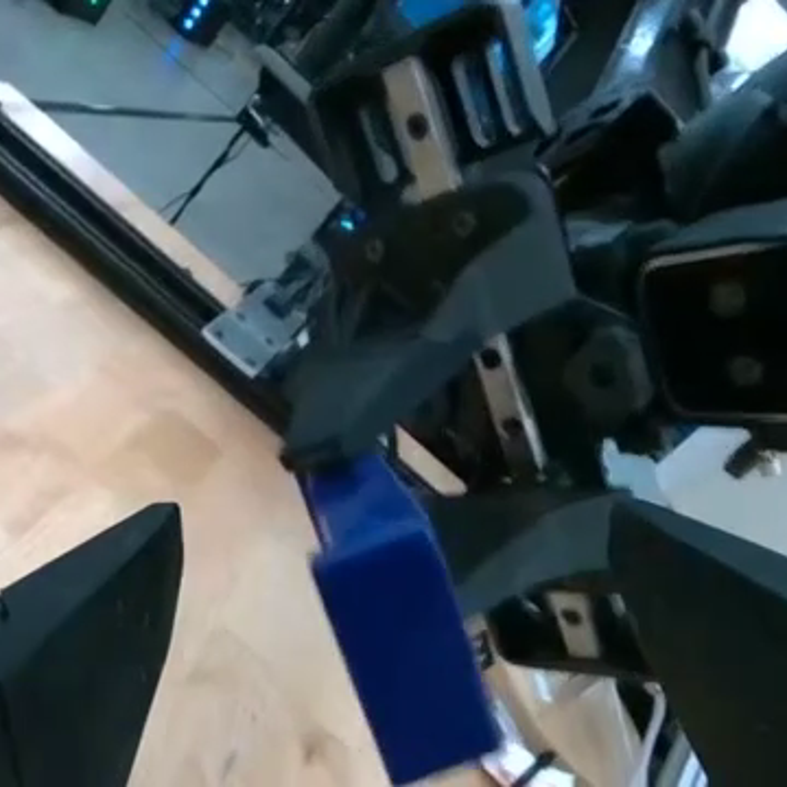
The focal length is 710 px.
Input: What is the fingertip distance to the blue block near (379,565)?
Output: Approximately 19 mm
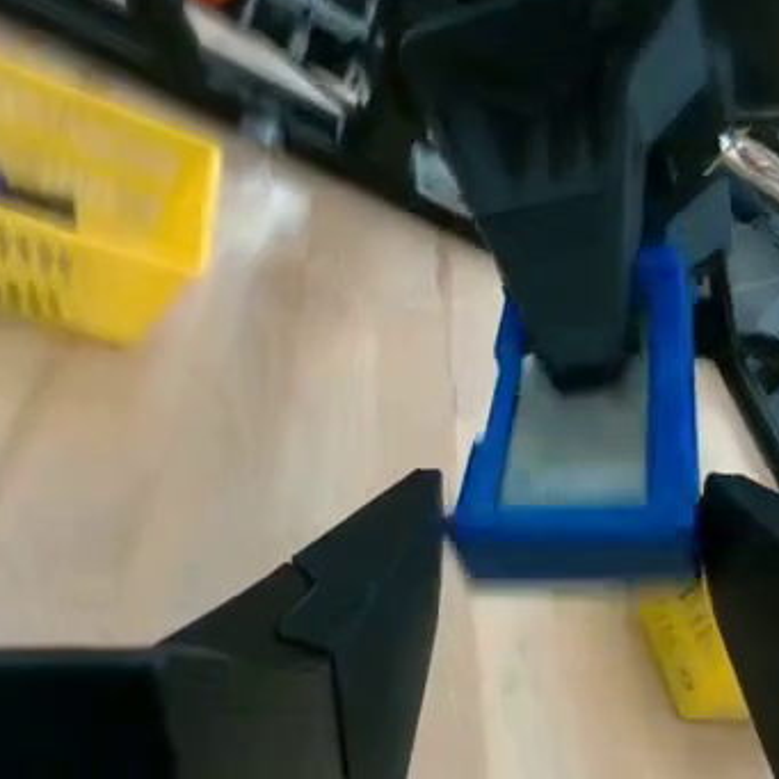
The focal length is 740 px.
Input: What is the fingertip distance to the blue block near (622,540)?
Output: Approximately 16 mm
